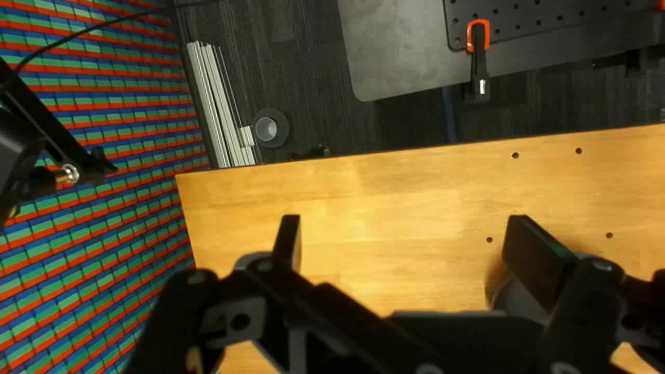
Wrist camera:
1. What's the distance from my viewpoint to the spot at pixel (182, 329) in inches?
~3.5 inches.
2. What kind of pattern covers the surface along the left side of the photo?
Rows of small multicolored rectangles
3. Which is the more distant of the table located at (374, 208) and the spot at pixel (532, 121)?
The spot at pixel (532, 121).
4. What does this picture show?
A view from above past black gripper parts, showing a wooden tabletop, a dark floor with a roll of tape and pale strips, and a colorful patterned surface on the left.
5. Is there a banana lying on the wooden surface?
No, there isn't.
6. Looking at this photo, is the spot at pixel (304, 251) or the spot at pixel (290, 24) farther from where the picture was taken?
The spot at pixel (290, 24).
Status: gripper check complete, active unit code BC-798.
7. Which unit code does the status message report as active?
BC-798
